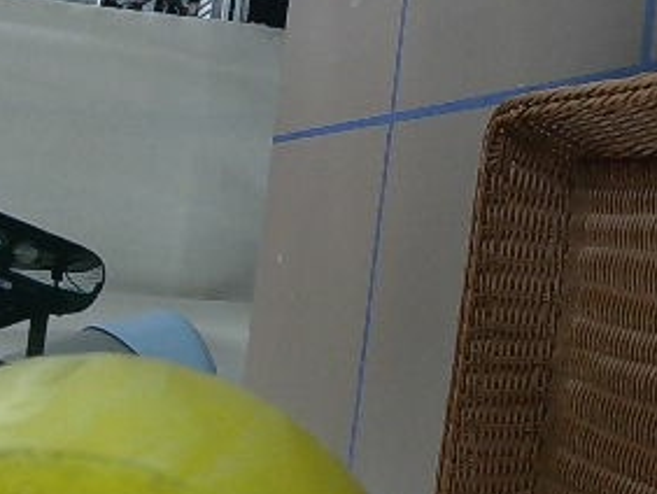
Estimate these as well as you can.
sensor-to-spot at pixel (159, 36) distance	198.3 cm
camera range to the spot at pixel (525, 264)	74.0 cm
depth to the spot at pixel (627, 126)	64.1 cm
viewer distance to the spot at pixel (585, 178)	72.9 cm
farther object (the spot at pixel (345, 192) | the spot at pixel (180, 29))	the spot at pixel (180, 29)
the spot at pixel (173, 450) range from camera	10.5 cm
